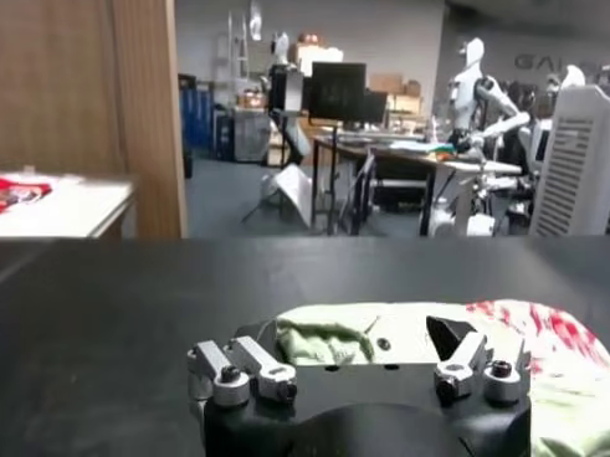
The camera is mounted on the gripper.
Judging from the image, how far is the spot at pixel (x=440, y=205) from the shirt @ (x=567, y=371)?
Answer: About 308.3 centimetres.
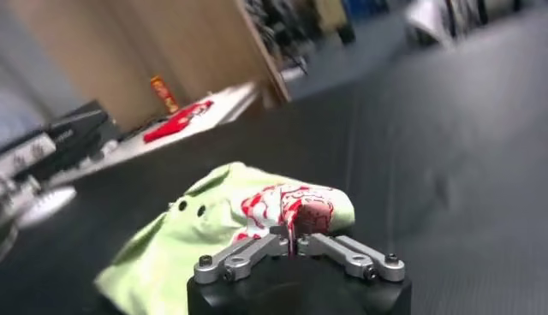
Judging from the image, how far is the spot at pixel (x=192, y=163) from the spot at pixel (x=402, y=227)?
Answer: About 52.4 centimetres.
